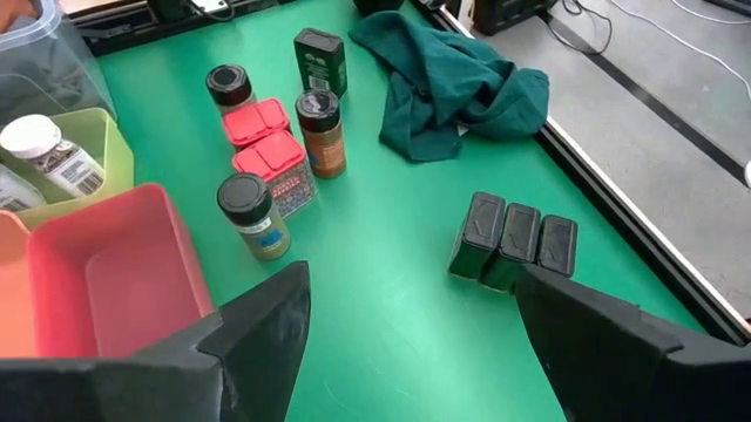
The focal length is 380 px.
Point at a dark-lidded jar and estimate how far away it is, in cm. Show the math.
Position in the image: (243, 195)
Opposite edges: (236, 229), (274, 204)
Size in the image = √((274 − 236)² + (229 − 204)²) = 45 px
True size ≈ 4.1 cm
Distance = focal length × true size ÷ size in the image = 380 × 4.1 ÷ 45 = 34.6 cm
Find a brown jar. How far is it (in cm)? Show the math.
Position in the image: (319, 115)
Opposite edges: (304, 136), (341, 131)
Size in the image = √((341 − 304)² + (136 − 131)²) = 37 px
True size ≈ 3.9 cm
Distance = focal length × true size ÷ size in the image = 380 × 3.9 ÷ 37 = 40.1 cm
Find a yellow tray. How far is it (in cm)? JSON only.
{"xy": [87, 124], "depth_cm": 43.9}
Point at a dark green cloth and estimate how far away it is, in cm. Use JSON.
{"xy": [458, 86], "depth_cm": 45.9}
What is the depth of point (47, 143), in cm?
36.2
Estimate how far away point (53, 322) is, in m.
0.327
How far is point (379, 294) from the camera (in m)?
0.398
